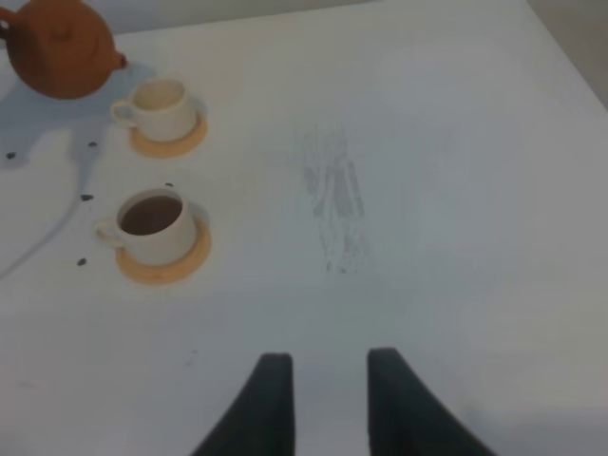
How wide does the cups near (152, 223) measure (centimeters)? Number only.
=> 5.2
